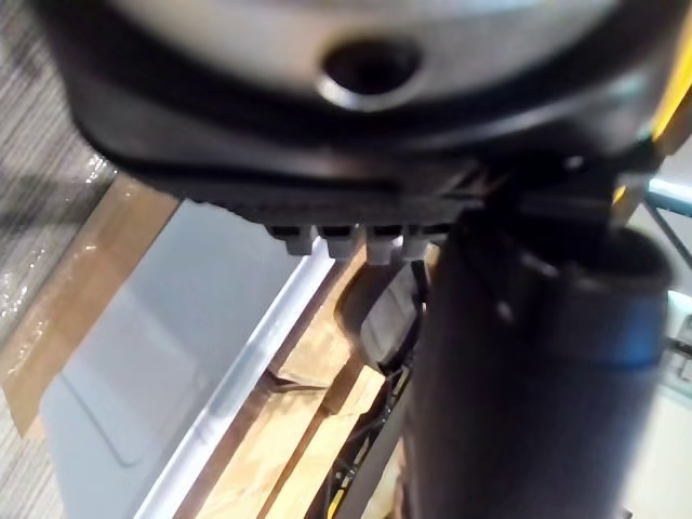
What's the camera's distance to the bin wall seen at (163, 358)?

It's roughly 37.8 centimeters from the lens.

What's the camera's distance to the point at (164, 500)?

It's roughly 32.5 centimeters from the lens.

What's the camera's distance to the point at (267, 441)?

It's roughly 40.2 centimeters from the lens.

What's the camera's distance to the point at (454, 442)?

It's roughly 5.8 centimeters from the lens.

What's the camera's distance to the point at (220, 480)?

It's roughly 36.8 centimeters from the lens.

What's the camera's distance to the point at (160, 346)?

It's roughly 38.7 centimeters from the lens.

